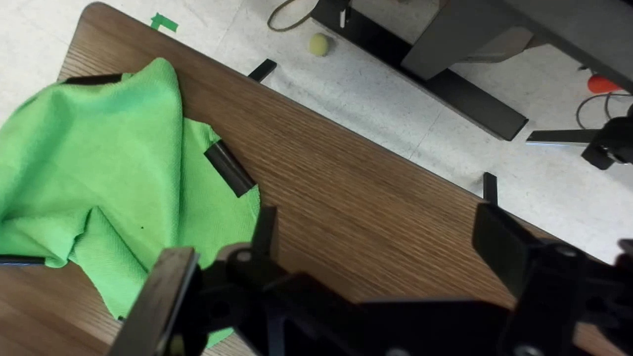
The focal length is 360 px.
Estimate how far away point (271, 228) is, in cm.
13.4
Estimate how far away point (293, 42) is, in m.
1.056
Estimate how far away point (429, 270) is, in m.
0.315
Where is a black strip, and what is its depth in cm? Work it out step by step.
Location: (220, 157)
Endpoints: (211, 145), (247, 191)
Size in the image = √((247 − 211)² + (191 − 145)²) = 58 px
Physical size ≈ 4.8 cm
Depth = focal length × physical size / size in the image = 360 × 4.8 / 58 = 29.8 cm
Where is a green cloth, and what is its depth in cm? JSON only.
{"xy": [115, 192], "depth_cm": 31.3}
